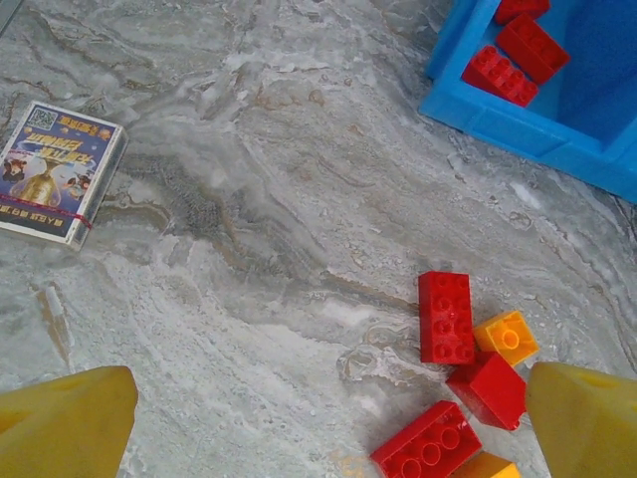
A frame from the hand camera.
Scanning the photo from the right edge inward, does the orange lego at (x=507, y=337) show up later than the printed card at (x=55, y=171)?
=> no
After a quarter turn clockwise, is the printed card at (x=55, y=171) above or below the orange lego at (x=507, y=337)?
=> above
